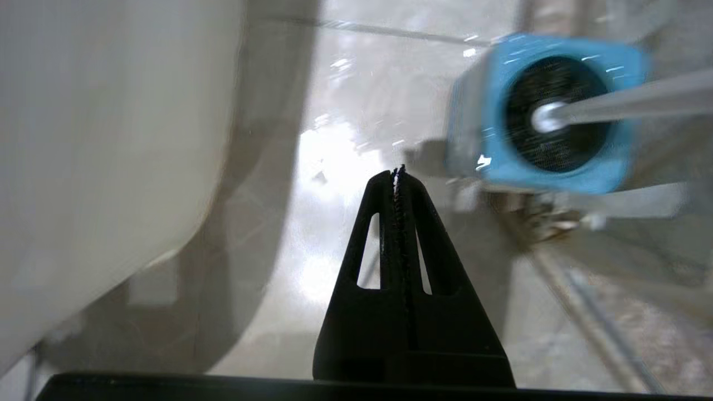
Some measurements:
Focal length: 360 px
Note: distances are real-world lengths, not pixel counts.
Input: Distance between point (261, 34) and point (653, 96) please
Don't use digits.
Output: Thirty-six centimetres
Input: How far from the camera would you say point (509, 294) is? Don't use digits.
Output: Forty-two centimetres
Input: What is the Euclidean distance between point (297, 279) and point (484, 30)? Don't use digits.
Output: Thirty-five centimetres
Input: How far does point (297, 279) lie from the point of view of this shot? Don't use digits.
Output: Forty-four centimetres
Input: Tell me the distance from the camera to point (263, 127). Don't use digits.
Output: Forty-one centimetres
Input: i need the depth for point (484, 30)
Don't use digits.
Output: Thirty-eight centimetres
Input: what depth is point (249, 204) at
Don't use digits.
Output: Forty-two centimetres
